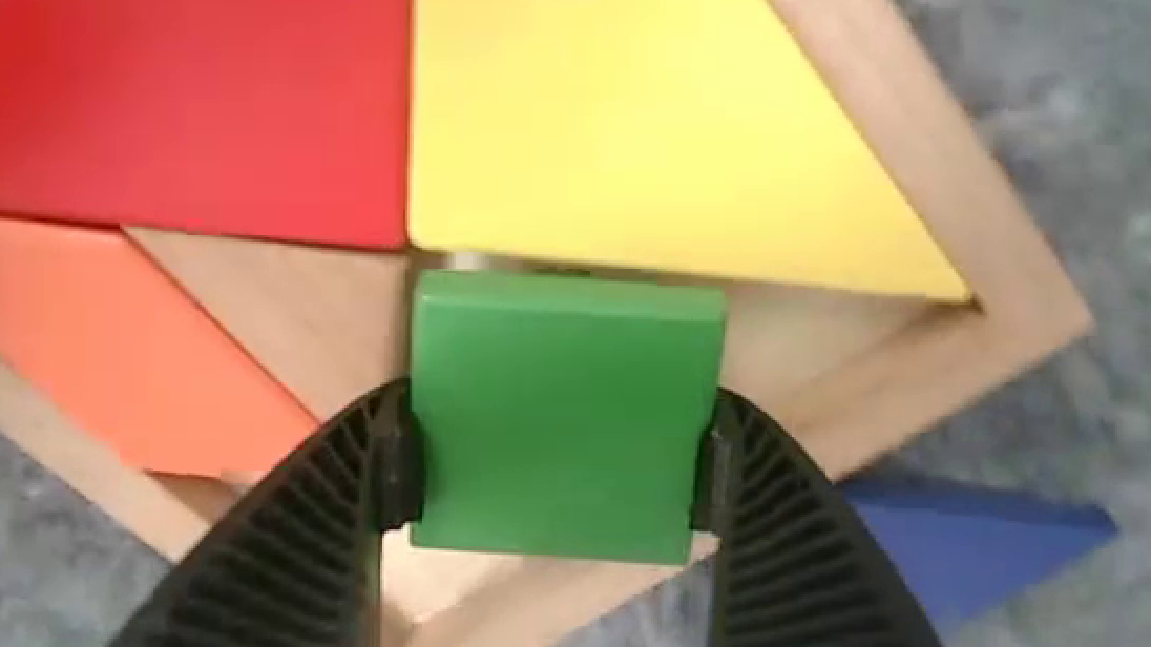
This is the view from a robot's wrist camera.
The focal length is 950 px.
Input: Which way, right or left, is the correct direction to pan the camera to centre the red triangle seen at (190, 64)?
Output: left
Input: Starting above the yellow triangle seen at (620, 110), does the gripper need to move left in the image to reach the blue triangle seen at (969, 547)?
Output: no
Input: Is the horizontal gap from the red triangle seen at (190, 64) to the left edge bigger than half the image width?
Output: no
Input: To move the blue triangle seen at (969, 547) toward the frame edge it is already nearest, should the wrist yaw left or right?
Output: left
